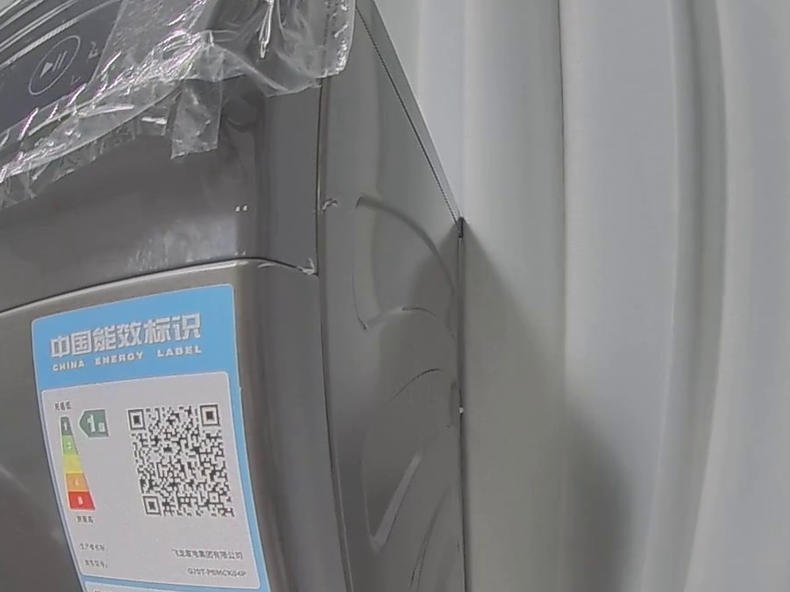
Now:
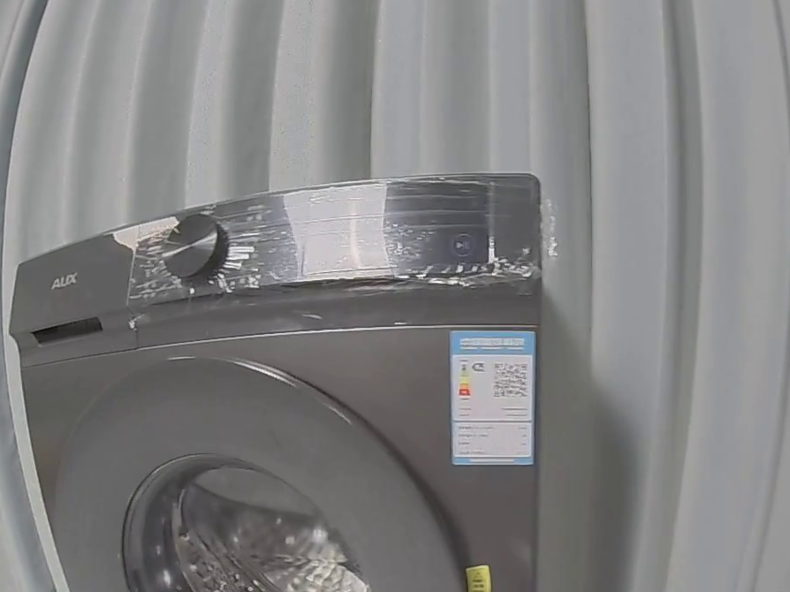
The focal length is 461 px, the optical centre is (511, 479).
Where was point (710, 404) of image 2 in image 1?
[738, 423]
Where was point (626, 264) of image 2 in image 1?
[614, 214]
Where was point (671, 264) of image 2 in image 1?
[684, 211]
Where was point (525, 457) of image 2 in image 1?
out of view
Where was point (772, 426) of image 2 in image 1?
out of view
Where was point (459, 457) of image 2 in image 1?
out of view
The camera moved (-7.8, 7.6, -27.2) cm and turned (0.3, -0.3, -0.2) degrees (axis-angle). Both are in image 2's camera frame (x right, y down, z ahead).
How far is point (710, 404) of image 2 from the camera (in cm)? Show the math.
Match in image 1: (738, 423)
Lens distortion: too large to triangulate
Estimated depth ≈ 85.1 cm
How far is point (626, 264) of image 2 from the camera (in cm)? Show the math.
Match in image 1: (614, 214)
Lens distortion: too large to triangulate
Estimated depth ≈ 75.5 cm
